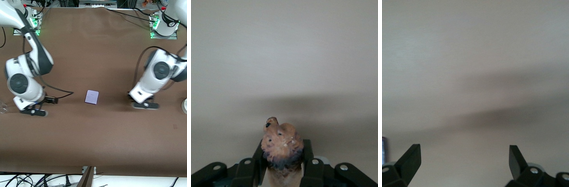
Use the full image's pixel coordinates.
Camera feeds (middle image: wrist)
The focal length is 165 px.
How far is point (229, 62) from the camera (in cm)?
27.5
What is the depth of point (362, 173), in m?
0.10
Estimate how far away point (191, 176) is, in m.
0.10
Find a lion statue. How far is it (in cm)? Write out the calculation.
Pixel: (282, 146)
Edges: (263, 151), (302, 151)
Size in pixels = 302 - 263 = 39 px
Physical size ≈ 3.1 cm
Depth = focal length * physical size / size in pixels = 165 * 3.1 / 39 = 13.1 cm
